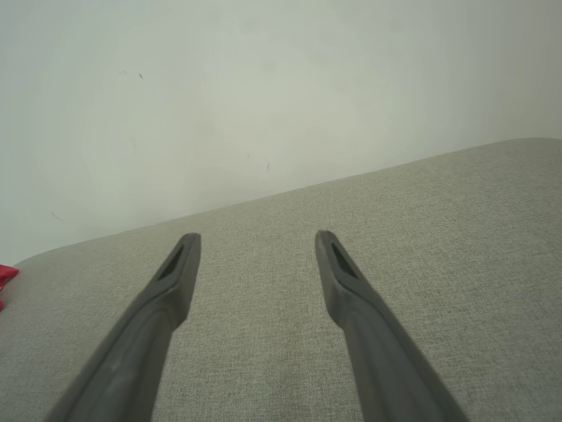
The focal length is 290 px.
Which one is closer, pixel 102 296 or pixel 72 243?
pixel 102 296

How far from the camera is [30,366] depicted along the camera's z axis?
0.844 ft

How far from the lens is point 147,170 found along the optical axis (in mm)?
603

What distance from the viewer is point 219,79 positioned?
0.51 meters

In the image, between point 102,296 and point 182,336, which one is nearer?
point 182,336

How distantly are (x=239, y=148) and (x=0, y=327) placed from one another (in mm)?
449

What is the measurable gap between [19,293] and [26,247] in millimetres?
456

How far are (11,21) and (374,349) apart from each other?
76.8cm

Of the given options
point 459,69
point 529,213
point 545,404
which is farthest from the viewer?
point 459,69

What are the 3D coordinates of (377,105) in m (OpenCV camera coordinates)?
(0.171, -0.188, 0.519)

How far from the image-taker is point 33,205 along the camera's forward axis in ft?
2.18

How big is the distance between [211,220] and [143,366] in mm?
374

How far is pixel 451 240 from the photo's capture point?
9.96 inches

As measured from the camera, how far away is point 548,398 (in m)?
0.15

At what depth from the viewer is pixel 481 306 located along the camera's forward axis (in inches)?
7.75

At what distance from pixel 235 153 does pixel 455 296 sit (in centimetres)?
46.1

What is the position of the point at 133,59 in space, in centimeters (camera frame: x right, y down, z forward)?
(-26.9, -27.6, 50.3)

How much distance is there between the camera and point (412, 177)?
375mm

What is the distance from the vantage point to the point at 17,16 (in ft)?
1.56

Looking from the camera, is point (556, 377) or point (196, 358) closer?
point (556, 377)

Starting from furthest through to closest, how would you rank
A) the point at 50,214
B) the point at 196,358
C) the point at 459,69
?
1. the point at 50,214
2. the point at 459,69
3. the point at 196,358

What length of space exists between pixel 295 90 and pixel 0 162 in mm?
693

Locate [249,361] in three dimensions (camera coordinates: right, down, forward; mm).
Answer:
(-23, 110, 208)
